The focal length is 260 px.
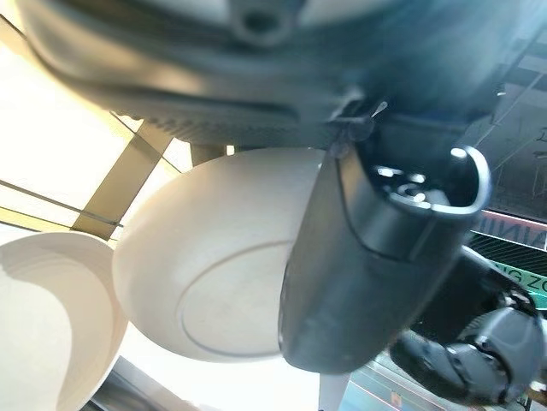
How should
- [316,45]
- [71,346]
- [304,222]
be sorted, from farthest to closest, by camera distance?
[71,346], [304,222], [316,45]

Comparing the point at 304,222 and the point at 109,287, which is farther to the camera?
the point at 109,287

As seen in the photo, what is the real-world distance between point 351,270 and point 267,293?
0.059 metres

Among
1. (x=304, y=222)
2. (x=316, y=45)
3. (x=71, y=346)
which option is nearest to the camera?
(x=316, y=45)

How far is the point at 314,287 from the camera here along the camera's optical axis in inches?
3.19

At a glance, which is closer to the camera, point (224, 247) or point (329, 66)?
point (329, 66)

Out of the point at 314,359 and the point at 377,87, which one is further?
the point at 314,359

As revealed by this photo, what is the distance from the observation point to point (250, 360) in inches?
6.14

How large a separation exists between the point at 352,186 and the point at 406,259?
0.022m

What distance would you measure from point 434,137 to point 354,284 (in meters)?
0.039

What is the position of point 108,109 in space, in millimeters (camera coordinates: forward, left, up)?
(64, 44, 27)

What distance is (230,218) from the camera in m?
0.097

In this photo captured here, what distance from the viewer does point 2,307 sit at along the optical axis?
270 millimetres

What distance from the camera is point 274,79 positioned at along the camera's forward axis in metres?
0.058

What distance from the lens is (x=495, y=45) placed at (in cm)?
4.1

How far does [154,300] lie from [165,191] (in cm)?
4.7

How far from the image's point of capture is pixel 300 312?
0.298 ft

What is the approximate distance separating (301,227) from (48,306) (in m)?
0.344

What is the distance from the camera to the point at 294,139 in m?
0.086

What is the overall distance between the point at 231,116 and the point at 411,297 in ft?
0.220

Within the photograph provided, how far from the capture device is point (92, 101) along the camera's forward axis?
61 millimetres

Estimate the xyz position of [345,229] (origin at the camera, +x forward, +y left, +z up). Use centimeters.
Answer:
(6.8, -1.6, -0.3)

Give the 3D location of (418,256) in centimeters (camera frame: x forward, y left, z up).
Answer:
(6.1, -3.1, -0.9)
